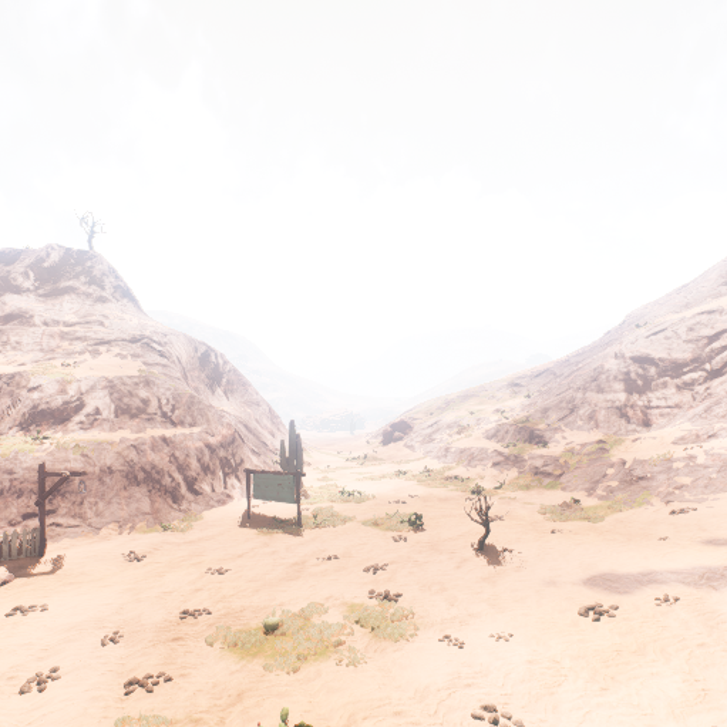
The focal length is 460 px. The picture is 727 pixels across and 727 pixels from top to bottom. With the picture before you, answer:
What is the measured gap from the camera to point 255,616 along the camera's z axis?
10.2 m

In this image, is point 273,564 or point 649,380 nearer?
point 273,564

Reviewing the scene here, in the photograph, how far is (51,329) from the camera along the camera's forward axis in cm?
3101

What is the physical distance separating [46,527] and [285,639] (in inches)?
479

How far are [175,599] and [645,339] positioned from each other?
32.5 m

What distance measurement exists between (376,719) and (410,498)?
16737 millimetres

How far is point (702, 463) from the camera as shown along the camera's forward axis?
1847cm

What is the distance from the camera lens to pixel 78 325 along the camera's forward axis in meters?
34.8

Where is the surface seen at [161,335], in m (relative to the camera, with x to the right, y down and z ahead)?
(-17.10, -2.26, 38.07)

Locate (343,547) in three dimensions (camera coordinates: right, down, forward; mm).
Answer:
(-703, 6323, 15284)

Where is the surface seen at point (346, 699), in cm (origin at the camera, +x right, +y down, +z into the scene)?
(-29, 547, 715)

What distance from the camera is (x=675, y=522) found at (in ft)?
50.0

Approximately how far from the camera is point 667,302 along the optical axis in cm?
4359

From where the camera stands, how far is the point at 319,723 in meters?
6.62

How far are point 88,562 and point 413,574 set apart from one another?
394 inches

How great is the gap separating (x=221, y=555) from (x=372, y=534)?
5438 mm

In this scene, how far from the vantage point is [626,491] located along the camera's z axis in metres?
19.4

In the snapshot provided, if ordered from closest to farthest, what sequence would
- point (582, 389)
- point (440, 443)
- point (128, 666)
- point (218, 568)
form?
point (128, 666) < point (218, 568) < point (582, 389) < point (440, 443)

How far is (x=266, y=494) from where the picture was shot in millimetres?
19272

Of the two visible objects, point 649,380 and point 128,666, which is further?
point 649,380

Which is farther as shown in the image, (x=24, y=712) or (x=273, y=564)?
(x=273, y=564)

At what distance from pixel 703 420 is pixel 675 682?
19.8 meters

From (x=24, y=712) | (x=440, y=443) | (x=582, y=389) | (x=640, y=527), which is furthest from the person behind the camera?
(x=440, y=443)
